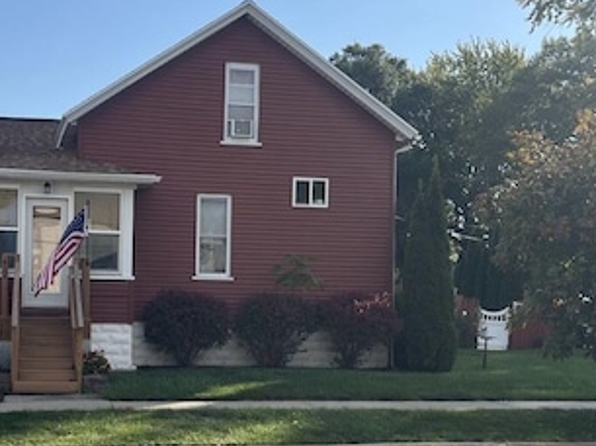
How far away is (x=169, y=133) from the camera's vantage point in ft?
61.7

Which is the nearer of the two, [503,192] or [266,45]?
[503,192]

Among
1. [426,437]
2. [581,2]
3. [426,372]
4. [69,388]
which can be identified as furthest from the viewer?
[581,2]

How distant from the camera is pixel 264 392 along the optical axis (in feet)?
46.4

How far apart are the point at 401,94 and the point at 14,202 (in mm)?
30153

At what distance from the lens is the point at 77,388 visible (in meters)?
13.9

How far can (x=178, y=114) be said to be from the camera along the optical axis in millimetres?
18927

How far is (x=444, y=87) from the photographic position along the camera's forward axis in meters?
44.9

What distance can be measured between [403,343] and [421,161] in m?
24.1

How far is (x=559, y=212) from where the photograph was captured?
1215cm

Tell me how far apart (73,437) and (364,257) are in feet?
35.5

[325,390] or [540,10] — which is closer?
[325,390]

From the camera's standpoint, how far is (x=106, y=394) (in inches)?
532

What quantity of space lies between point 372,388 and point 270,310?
13.3 feet

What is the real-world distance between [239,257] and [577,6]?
17293 mm

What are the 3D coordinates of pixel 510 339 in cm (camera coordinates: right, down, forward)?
(614, 341, 2704)

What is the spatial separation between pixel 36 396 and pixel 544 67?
28.3m

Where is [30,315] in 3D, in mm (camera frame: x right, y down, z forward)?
(-5036, 1728, 16550)

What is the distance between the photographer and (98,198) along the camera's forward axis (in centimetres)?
1755

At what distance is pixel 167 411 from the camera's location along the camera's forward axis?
12.0 metres

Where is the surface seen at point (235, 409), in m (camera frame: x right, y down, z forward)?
(-0.86, 2.58, 12.37)

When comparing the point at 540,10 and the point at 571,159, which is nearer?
the point at 571,159

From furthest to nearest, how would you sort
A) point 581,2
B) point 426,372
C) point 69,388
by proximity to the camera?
point 581,2
point 426,372
point 69,388
